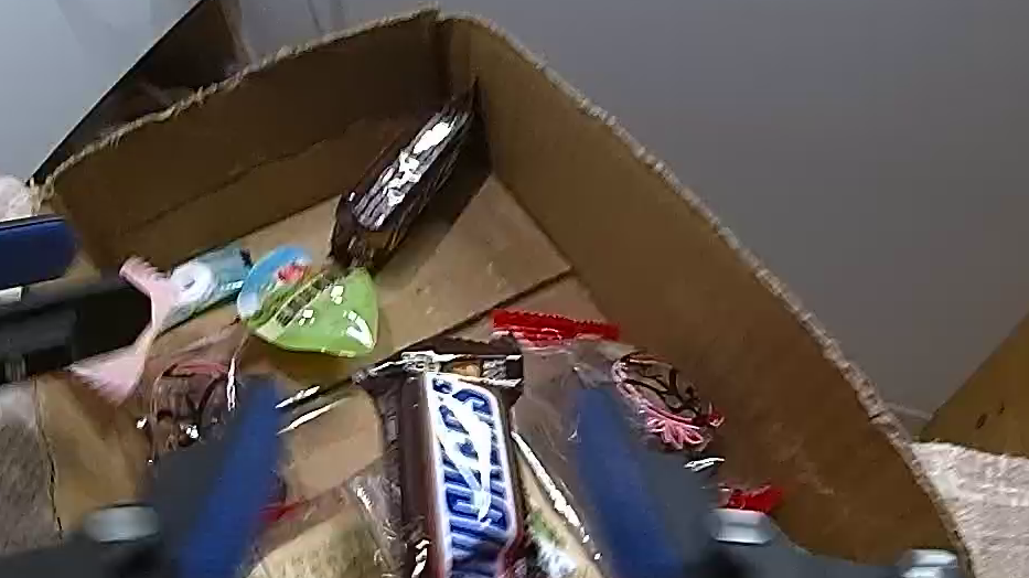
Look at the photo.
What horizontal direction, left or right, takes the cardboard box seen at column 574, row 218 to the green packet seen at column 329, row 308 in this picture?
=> Left
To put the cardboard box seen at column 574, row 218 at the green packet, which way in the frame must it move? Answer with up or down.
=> Down
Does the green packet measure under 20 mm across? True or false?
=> False
